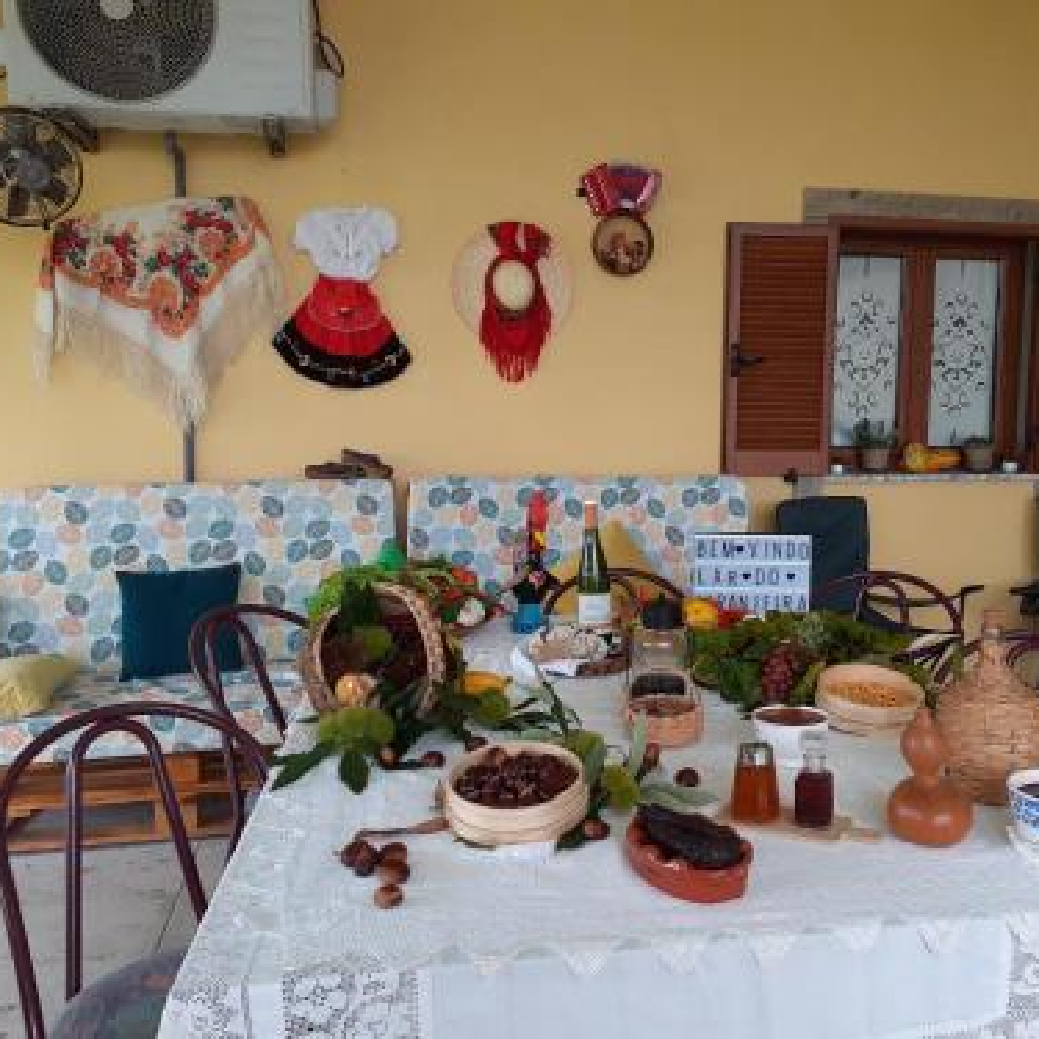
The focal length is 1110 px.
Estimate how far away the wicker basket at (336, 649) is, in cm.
181.7
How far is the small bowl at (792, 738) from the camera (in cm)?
167.7
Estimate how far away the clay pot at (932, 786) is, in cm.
139.0
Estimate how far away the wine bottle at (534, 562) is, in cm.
272.2
